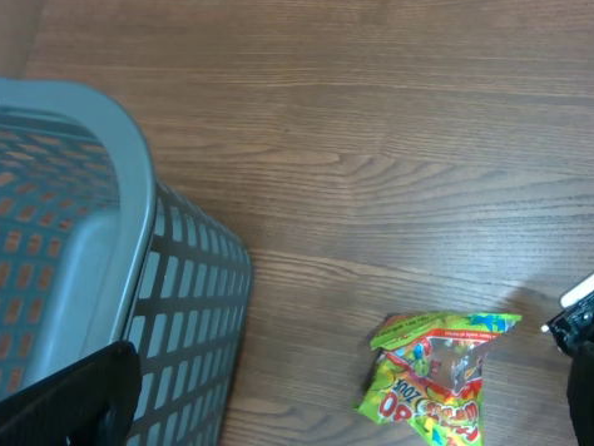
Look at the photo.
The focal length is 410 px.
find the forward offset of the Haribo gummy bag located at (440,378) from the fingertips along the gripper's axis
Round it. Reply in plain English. 21cm.
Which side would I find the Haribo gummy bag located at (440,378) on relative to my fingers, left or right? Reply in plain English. Confirmed: right.
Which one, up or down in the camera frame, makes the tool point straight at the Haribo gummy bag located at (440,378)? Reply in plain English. Needs to go down.
